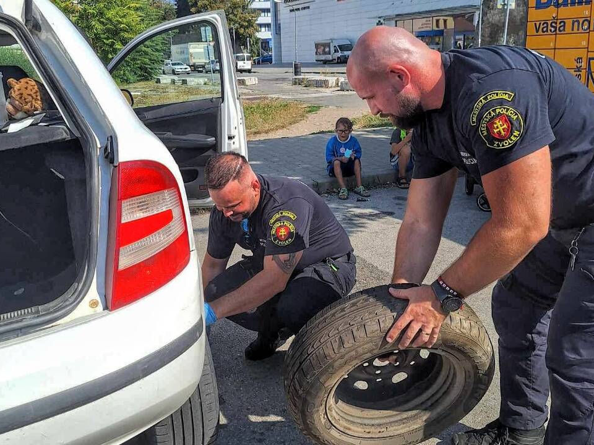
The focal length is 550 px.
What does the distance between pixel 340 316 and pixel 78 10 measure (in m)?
17.7

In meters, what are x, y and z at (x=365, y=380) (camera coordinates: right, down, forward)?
(0.28, 0.65, 2.27)

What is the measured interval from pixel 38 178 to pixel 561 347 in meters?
2.18

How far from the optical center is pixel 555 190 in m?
1.77

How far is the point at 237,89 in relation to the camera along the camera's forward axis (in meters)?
4.69

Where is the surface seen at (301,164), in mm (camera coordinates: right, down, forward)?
(63, -802, 7540)

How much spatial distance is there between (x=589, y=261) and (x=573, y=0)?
4.95m

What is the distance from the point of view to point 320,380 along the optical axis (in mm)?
1906

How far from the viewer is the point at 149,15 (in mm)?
19483

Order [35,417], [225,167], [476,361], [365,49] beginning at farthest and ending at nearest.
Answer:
[225,167], [476,361], [365,49], [35,417]

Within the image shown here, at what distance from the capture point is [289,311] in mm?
2492

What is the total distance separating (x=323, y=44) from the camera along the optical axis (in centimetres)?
4572

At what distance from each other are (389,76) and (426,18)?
118ft

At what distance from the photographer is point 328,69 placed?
36.7 meters

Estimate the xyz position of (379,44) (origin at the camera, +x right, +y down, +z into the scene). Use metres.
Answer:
(0.24, -0.53, 1.63)

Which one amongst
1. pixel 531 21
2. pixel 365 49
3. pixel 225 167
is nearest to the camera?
pixel 365 49

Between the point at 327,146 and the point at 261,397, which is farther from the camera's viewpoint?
the point at 327,146

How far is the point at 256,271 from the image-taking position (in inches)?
113

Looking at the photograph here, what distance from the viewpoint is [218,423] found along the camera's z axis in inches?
75.9

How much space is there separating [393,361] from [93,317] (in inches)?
46.6

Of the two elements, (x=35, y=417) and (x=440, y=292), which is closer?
(x=35, y=417)

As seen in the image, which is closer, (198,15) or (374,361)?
(374,361)

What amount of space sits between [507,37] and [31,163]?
590cm
